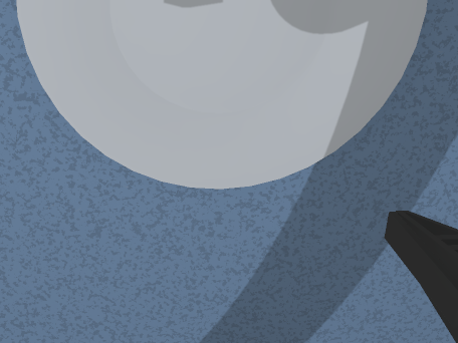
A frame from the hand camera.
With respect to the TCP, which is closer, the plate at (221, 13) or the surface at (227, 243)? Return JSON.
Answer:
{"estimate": "plate at (221, 13)"}
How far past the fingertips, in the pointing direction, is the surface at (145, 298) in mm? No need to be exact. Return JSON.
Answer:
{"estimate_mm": 214}
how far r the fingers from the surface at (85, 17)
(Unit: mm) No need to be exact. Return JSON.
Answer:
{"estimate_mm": 205}
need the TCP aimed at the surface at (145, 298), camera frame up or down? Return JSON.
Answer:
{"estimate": "down"}
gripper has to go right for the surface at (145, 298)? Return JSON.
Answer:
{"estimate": false}
